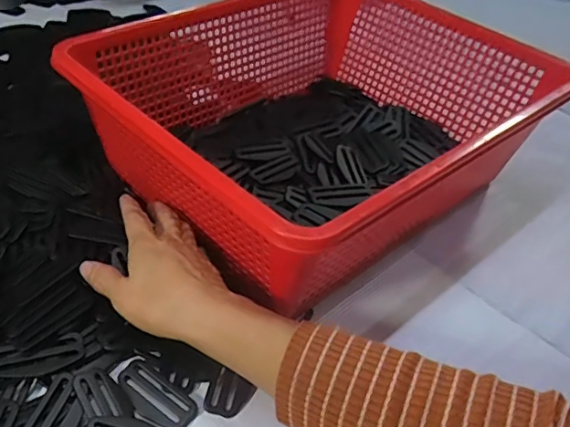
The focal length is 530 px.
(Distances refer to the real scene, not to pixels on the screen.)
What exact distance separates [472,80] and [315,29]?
7.51 inches

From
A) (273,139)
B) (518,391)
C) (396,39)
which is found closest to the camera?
(518,391)

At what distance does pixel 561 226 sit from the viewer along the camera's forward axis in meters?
0.559

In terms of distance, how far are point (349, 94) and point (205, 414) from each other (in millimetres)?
433

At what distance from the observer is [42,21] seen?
749mm

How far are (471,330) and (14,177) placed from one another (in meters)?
0.411

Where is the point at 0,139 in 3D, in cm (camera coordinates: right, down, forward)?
(-27.9, -7.3, 51.4)

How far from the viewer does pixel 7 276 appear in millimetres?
381

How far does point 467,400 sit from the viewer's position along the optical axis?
0.994ft

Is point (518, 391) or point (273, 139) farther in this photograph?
point (273, 139)

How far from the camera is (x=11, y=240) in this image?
1.349 feet

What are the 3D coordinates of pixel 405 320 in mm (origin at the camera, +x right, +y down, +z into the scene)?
(98, 89, 440)

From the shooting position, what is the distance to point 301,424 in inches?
12.00

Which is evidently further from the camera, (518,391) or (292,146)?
(292,146)

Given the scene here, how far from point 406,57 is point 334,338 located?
0.404 meters

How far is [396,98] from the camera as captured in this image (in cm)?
65.1

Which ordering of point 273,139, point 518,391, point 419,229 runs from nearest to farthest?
point 518,391 < point 419,229 < point 273,139

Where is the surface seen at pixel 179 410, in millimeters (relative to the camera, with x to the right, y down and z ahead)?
(-71, 132, 346)

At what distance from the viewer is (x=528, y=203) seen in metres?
0.570

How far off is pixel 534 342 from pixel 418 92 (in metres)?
0.308

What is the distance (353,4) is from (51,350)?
49.5 centimetres

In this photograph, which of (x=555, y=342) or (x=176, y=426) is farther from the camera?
(x=555, y=342)

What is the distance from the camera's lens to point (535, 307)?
46.4 centimetres
